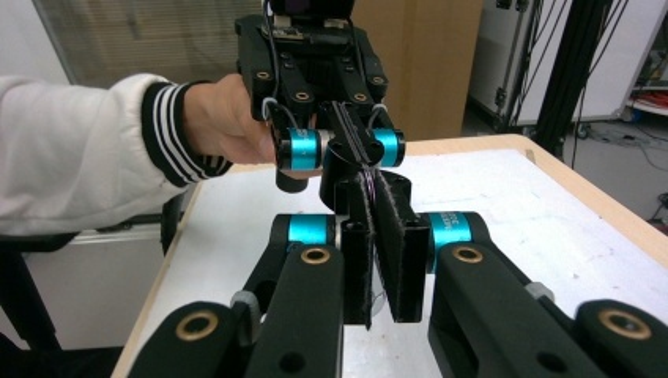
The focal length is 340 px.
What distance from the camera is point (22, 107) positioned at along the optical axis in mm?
266

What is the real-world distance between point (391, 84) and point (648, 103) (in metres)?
1.660

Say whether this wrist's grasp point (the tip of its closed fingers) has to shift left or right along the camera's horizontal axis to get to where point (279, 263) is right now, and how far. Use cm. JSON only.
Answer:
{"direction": "left", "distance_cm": 2.2}

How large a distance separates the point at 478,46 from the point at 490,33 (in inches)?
5.74

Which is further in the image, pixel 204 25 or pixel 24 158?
pixel 204 25

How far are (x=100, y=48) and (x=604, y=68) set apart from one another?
2.820m

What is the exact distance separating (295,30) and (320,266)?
0.485ft

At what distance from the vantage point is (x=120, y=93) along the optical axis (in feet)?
0.867

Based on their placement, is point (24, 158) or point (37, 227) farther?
point (37, 227)

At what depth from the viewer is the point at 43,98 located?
26.8 cm

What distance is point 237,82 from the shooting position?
8.01 inches

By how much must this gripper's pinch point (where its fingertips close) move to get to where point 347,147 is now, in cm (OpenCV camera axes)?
(-0.4, -2.1, 0.5)

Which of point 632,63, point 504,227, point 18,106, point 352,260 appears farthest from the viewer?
point 632,63

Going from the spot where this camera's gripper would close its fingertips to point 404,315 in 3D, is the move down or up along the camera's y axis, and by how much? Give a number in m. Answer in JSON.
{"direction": "down", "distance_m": 0.025}

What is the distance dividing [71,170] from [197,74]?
1790 mm

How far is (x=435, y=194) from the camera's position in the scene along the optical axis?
1.523 feet

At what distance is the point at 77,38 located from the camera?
5.559 feet

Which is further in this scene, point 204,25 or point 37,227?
point 204,25

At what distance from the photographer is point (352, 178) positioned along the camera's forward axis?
0.112 m

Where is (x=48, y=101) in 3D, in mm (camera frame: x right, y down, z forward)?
(-225, -68, 267)

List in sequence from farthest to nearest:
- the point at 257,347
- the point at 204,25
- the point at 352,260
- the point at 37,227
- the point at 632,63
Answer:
the point at 632,63, the point at 204,25, the point at 37,227, the point at 352,260, the point at 257,347

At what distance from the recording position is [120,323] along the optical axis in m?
1.161

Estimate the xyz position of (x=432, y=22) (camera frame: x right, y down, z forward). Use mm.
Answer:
(513, -863, 1776)

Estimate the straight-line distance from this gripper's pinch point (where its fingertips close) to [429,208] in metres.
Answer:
0.346

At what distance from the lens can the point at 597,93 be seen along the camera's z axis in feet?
6.880

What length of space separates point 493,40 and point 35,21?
2352mm

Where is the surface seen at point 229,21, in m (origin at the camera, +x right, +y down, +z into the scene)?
(-0.544, -0.869, 1.771)
